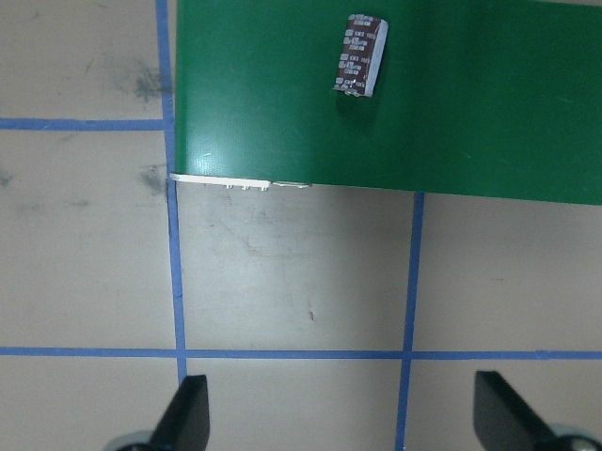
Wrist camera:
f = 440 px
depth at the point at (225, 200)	427 millimeters
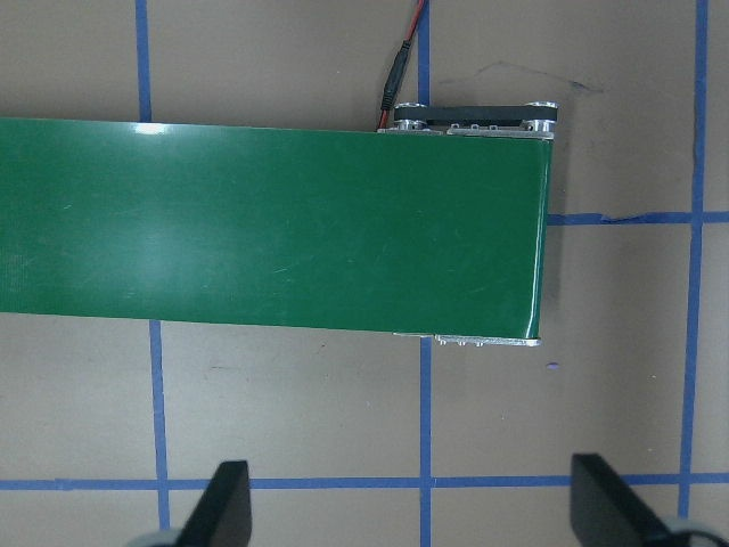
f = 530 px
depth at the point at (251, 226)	403 millimeters
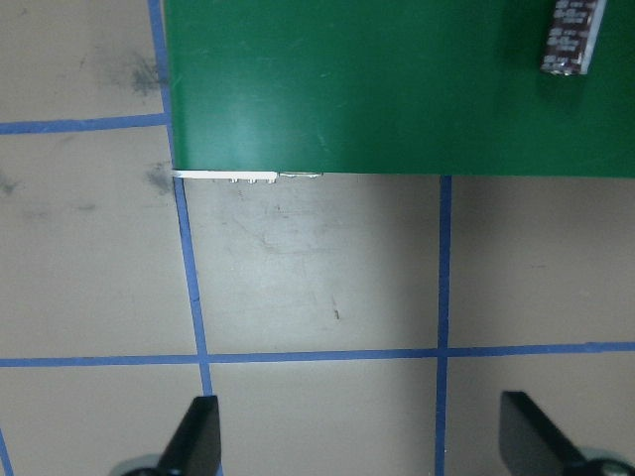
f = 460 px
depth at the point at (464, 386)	463 millimeters
